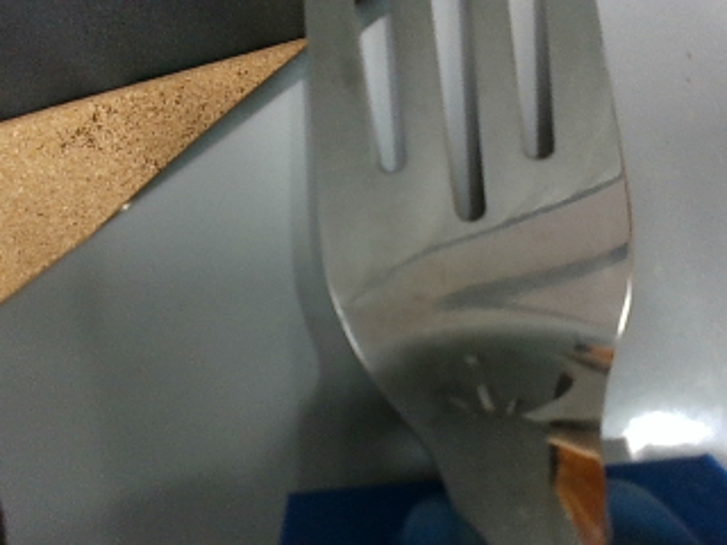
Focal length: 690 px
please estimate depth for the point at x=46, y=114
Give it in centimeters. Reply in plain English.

The point at x=46, y=114 sits 36.9 centimeters from the camera.

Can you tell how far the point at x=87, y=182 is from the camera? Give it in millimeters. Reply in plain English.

From the lens, the point at x=87, y=182 is about 363 millimeters away.

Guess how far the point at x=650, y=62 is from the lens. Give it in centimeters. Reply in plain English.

The range from the camera to the point at x=650, y=62 is 10.5 centimeters.

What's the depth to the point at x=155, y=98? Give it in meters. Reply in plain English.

The depth of the point at x=155, y=98 is 0.371 meters.

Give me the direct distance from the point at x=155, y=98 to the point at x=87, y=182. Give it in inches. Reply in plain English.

The estimated distance from the point at x=87, y=182 to the point at x=155, y=98 is 2.2 inches.

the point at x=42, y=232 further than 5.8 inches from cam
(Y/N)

Y

